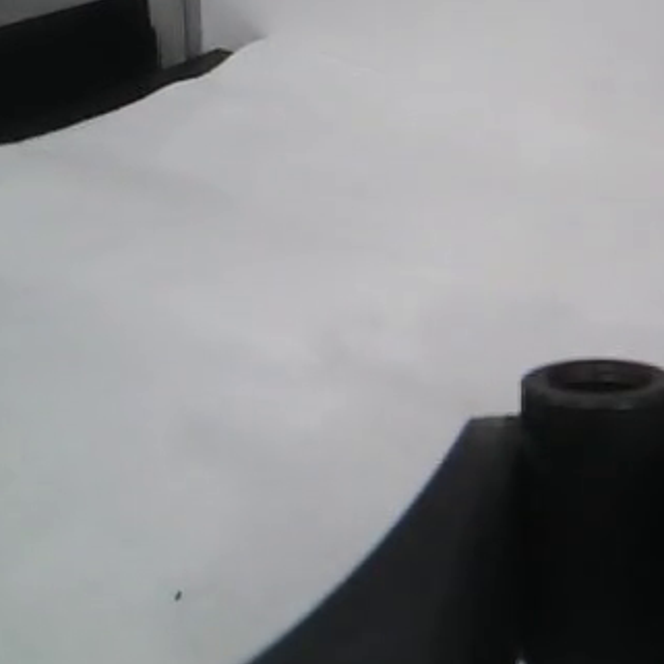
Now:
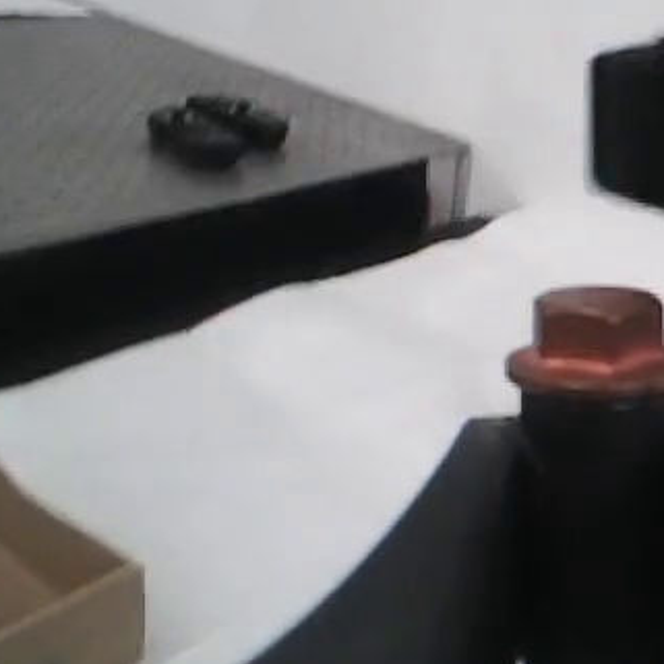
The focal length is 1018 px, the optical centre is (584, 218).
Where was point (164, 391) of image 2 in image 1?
out of view
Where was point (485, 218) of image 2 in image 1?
[223, 51]
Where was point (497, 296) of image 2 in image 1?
[245, 133]
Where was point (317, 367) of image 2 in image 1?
[40, 228]
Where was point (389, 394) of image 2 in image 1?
[131, 247]
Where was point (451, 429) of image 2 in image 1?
[207, 275]
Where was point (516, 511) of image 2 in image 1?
on the gripper
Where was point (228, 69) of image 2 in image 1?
out of view
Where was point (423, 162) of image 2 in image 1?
out of view
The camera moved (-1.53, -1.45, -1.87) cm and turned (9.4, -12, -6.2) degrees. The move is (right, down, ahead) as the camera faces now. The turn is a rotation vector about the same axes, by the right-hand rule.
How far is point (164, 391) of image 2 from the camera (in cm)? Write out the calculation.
Same point in image 1: out of view, so can't triangulate
Depth ≈ 59.1 cm
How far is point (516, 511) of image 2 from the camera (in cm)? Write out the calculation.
Same point in image 1: it moves with the camera, so can't triangulate
Depth ≈ 10.4 cm
